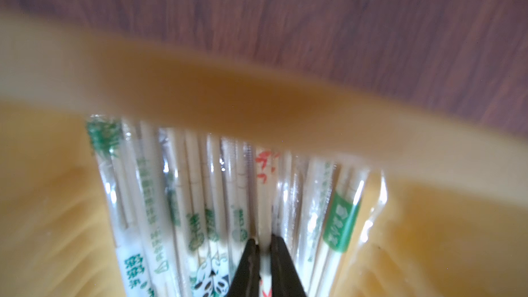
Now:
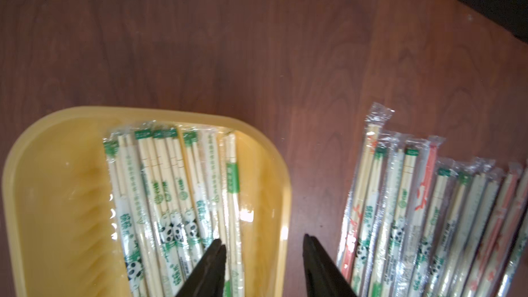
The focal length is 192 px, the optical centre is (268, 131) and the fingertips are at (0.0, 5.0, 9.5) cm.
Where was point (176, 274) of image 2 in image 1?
out of view
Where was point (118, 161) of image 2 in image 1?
[122, 166]
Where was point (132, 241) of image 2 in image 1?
[145, 291]
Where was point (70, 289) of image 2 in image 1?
out of view
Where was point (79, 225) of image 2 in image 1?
[56, 269]
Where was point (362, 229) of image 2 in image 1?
out of view
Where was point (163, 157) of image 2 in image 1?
[213, 167]
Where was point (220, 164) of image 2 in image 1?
[329, 196]
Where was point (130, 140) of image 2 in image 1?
[148, 127]
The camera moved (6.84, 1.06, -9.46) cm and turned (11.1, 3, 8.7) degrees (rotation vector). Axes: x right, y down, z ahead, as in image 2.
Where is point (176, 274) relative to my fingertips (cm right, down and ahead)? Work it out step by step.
In image 1: out of view, so can't triangulate
Depth by eye ≈ 18.4 cm
Right of the camera ≈ -8.8 cm
Down from the camera ≈ 12.9 cm
Offset = (right, down, depth) - fingertips = (-8.8, 12.9, 18.4) - (0.0, 5.0, 9.5) = (-8.8, 7.9, 8.9) cm
Would the fingertips close on that exact spot? no
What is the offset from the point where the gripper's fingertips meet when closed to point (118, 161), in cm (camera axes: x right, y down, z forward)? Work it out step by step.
In image 1: (122, 166)
Lens distortion: small
Without the rotation = (122, 166) rotated by (-11.1, -3, -8.7) degrees = (105, 235)
Shift in y = 235 - 161 = 74 px
Pixels from centre = 235 - 131 = 104 px
Depth = (focal length × move down - pixels from centre × move ahead) / shift = (192 × 1.06 - 104 × (-9.46)) / 74 = (203.52 - (-983.84)) / 74 = 1187.36 / 74 = 16.0 cm
Right of the camera ≈ -12.5 cm
Down from the camera ≈ 2.3 cm
Offset = (right, down, depth) - fingertips = (-12.5, 2.3, 16.0) - (0.0, 5.0, 9.5) = (-12.5, -2.7, 6.5) cm
Would the fingertips close on that exact spot? no
